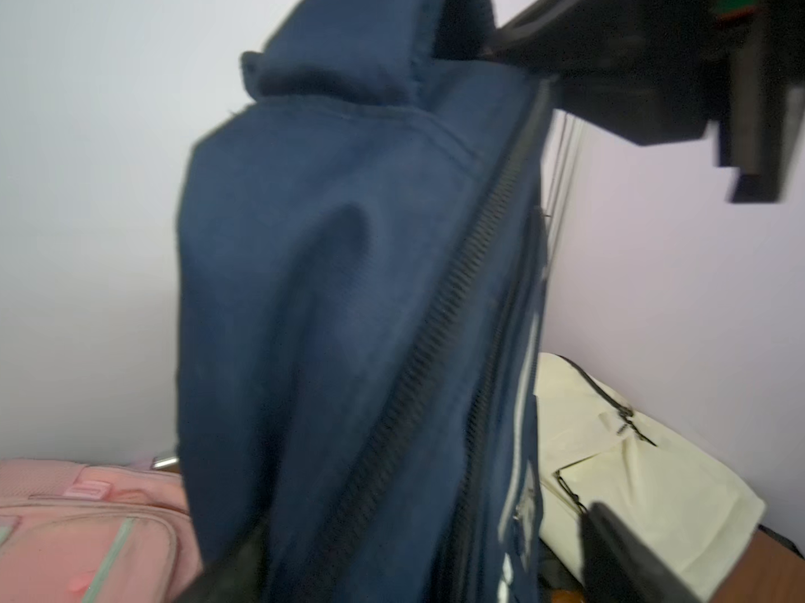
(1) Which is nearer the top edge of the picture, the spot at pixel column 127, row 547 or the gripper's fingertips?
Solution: The gripper's fingertips.
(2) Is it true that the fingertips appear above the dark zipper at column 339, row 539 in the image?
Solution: Yes.
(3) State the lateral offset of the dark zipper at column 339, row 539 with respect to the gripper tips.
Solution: Left: 0.6 in.
